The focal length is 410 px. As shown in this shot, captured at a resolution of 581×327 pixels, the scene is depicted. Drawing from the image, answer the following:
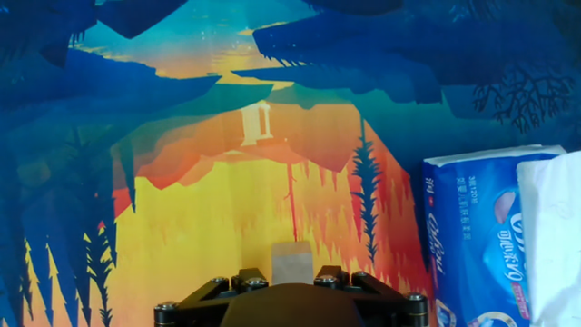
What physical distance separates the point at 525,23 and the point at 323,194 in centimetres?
19.6

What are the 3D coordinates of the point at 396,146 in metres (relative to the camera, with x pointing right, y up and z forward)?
(0.077, 0.017, 0.308)

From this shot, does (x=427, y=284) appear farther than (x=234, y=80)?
Yes

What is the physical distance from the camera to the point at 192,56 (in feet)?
0.96

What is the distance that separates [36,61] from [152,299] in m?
0.19

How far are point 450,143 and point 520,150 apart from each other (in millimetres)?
48

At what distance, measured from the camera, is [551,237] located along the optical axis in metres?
0.27

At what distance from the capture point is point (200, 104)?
0.30m

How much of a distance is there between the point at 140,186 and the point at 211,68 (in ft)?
0.33

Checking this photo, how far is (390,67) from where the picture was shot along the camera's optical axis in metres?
0.30

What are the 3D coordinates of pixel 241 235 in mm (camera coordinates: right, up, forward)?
(-39, -50, 308)

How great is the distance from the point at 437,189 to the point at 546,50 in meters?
0.14

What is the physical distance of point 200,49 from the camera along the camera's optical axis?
293 mm

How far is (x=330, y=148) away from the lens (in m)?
0.31

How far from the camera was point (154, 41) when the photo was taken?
0.954ft

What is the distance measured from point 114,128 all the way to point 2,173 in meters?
0.09

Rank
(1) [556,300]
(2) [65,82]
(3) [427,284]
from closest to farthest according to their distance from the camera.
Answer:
(1) [556,300]
(2) [65,82]
(3) [427,284]

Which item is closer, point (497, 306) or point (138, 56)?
point (497, 306)

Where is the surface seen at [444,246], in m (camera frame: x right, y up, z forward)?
(0.103, -0.053, 0.283)

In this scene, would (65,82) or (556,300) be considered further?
(65,82)

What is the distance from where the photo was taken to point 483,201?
0.27m

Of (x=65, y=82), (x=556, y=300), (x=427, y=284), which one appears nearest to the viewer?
(x=556, y=300)

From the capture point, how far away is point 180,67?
0.963ft
